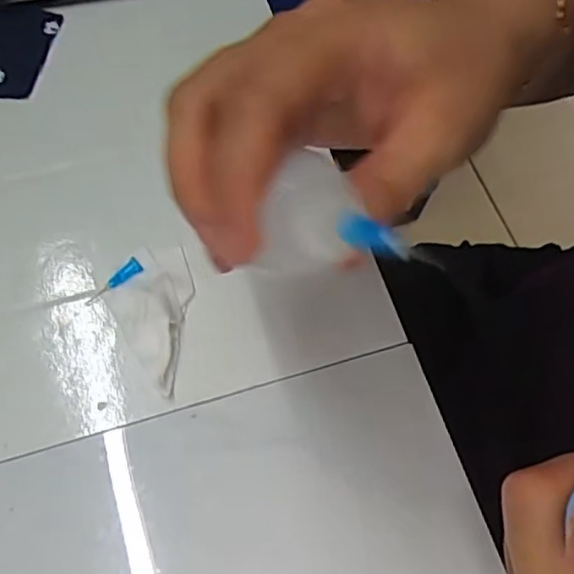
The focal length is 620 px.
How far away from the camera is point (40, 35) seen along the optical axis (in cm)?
33.3

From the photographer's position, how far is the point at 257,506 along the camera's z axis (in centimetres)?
25.5

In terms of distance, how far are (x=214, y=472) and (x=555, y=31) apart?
0.212m

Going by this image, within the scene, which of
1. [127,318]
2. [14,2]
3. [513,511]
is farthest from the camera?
[14,2]

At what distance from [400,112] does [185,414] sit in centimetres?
15.2

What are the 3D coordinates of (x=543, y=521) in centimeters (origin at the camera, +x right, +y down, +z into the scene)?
(5.6, 5.1, 13.8)

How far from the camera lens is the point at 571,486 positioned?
0.139m

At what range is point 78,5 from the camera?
341 millimetres

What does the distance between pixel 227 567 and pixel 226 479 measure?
0.035m

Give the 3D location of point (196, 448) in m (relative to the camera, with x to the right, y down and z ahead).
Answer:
(-0.038, 0.068, 0.256)

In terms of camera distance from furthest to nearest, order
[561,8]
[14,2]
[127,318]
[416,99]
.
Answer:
[14,2] > [127,318] > [561,8] > [416,99]

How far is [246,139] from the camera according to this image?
15.1cm

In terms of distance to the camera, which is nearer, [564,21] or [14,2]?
[564,21]

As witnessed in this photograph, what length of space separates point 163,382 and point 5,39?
0.209 meters

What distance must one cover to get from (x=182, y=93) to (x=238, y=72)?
0.016m

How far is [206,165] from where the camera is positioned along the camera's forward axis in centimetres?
16.8

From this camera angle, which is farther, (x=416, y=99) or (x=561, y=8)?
(x=561, y=8)

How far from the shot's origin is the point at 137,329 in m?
0.266

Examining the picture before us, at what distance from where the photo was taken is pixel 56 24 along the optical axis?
33.2cm

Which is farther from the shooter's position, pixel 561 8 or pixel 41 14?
pixel 41 14

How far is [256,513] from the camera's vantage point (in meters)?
0.255

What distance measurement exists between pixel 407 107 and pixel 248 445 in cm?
15.0

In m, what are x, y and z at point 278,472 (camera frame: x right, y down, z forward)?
(-0.004, 0.078, 0.258)
